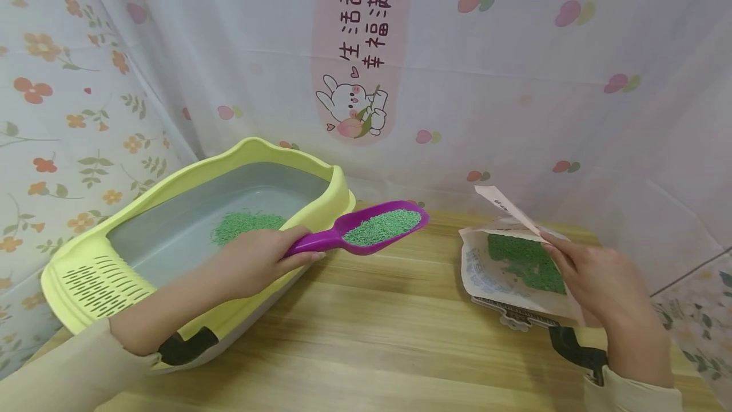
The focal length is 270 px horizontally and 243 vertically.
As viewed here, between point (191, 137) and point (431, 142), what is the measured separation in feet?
1.847

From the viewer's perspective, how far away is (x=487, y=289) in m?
0.496

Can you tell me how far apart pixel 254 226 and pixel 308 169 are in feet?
0.601

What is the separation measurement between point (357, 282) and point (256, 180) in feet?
1.142

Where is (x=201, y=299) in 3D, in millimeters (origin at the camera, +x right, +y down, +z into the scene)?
(-150, 96, 251)

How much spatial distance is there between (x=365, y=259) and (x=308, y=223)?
0.182m

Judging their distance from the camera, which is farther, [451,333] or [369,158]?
[369,158]

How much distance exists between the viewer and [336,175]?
0.506m

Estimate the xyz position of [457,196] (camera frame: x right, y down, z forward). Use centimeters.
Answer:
(23.5, -2.9, 66.1)

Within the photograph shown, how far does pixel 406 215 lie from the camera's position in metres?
0.396

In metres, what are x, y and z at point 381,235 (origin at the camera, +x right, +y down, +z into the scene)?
(0.028, 0.045, 0.380)

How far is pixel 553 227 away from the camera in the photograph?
24.64 inches

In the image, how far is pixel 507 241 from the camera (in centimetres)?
59.8

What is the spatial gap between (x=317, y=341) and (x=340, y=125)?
0.451m

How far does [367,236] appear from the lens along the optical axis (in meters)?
0.387

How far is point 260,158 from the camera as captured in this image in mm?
595

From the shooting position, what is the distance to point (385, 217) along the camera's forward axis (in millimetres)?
396

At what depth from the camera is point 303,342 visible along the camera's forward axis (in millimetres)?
425

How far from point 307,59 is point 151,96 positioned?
325mm

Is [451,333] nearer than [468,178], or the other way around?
[451,333]
